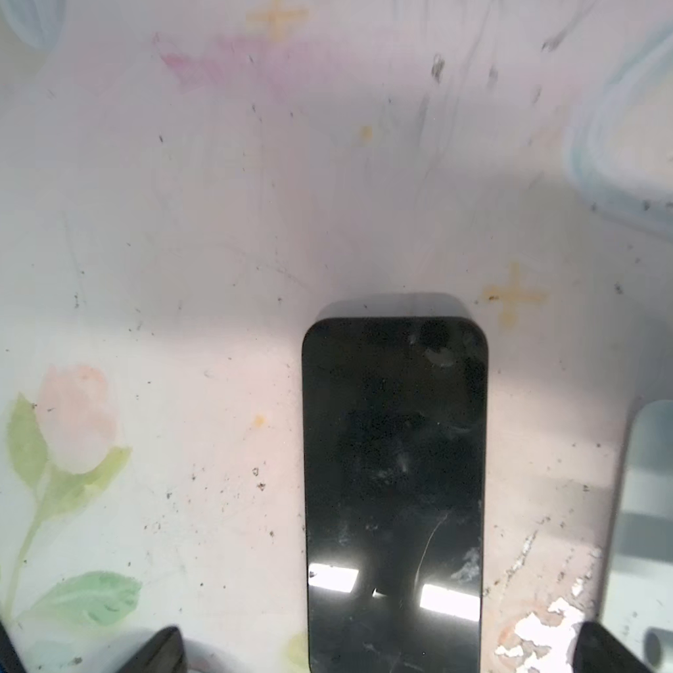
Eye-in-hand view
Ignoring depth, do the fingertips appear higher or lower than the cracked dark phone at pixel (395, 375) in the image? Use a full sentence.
The fingertips are lower in the image.

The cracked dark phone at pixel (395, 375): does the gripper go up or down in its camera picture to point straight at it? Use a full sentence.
To face the cracked dark phone head-on, the arm should shift in its camera frame up.

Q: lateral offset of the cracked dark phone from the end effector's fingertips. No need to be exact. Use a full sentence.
To be in line with the cracked dark phone, the fingertips should slide 9mm to the right.

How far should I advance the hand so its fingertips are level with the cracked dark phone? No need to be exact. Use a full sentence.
The approach depth from the fingertips to the cracked dark phone is about 95mm.

